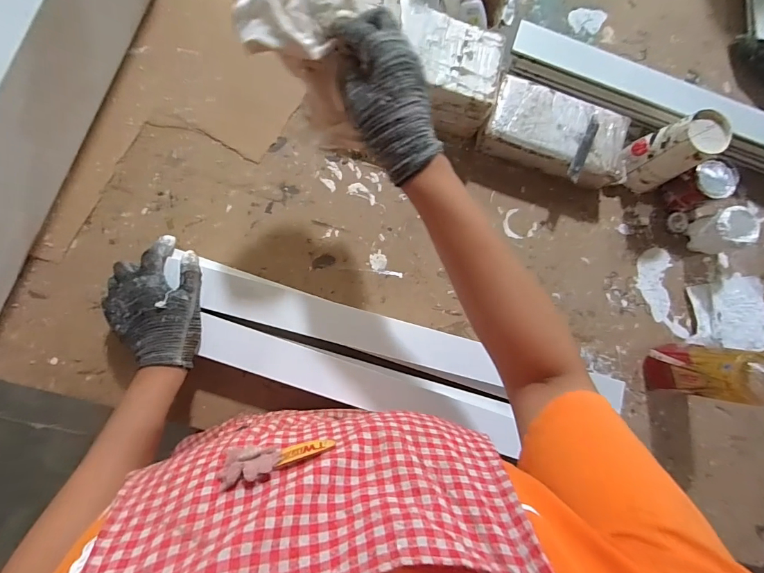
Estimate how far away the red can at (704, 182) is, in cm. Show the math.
Endpoints: (662, 198), (739, 172)
Physical size: about 12.3 cm
Apparent size = sqrt((739 - 662)^2 + (198 - 172)^2) = 81 px
Focal length: about 400 px
Depth = focal length * physical size / apparent size = 400 * 12.3 / 81 = 60.7 cm
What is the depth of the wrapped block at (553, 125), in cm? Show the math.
Endpoints: (484, 128), (626, 177)
Physical size: about 22.5 cm
Apparent size = sqrt((626 - 484)^2 + (177 - 128)^2) = 150 px
Depth = focal length * physical size / apparent size = 400 * 22.5 / 150 = 60.0 cm
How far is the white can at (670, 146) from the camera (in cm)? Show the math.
Endpoints: (623, 181), (731, 127)
Physical size: about 17.6 cm
Apparent size = sqrt((731 - 623)^2 + (181 - 127)^2) = 121 px
Depth = focal length * physical size / apparent size = 400 * 17.6 / 121 = 58.2 cm
